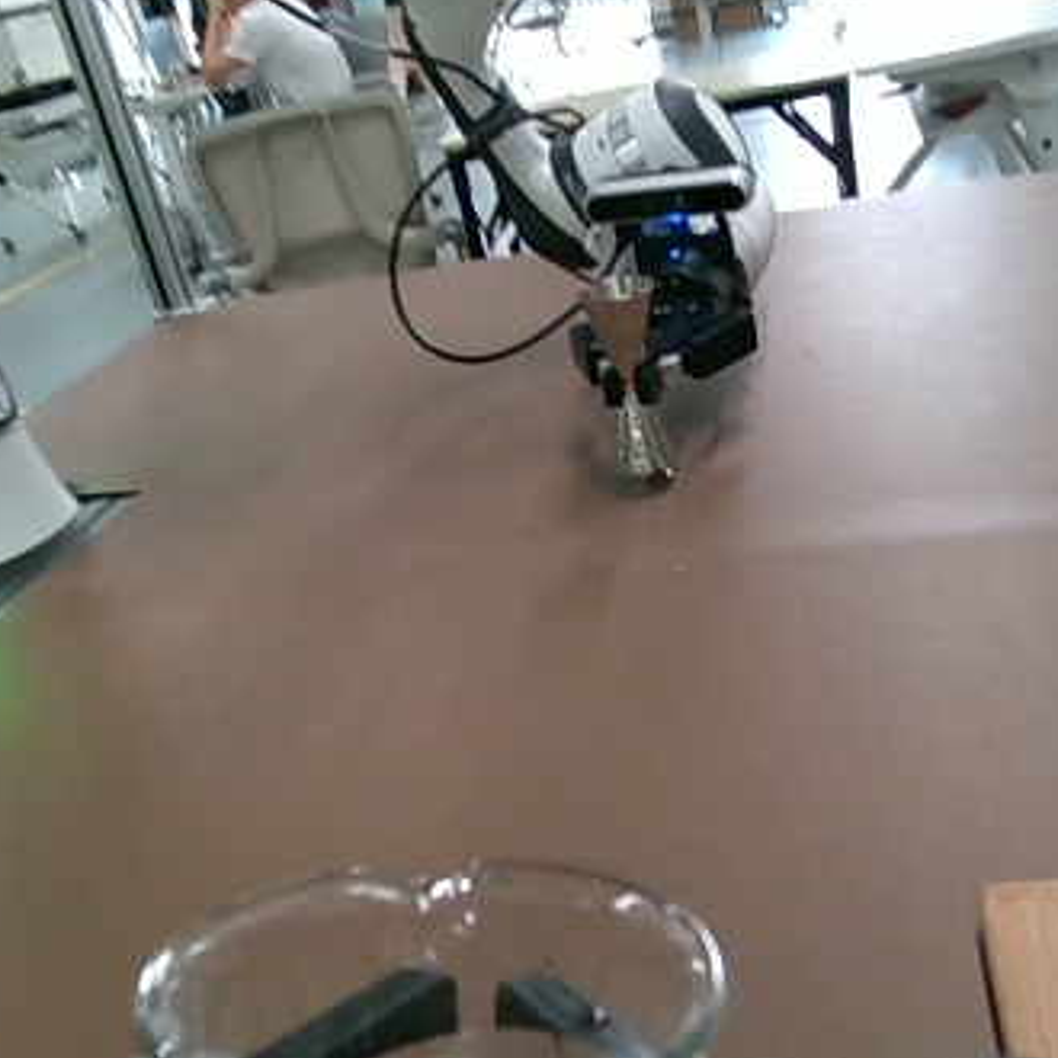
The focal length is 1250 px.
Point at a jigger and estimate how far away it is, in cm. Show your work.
Pixel: (617, 302)
Opposite edges: (614, 273), (640, 480)
Size in the image = sqrt((640 - 614)^2 + (480 - 273)^2) = 209 px
True size ≈ 13.3 cm
Distance from the camera = focal length * true size / size in the image = 1250 * 13.3 / 209 = 79.5 cm
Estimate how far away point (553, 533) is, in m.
0.777
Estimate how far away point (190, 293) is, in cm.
154.6
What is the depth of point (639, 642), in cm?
64.6
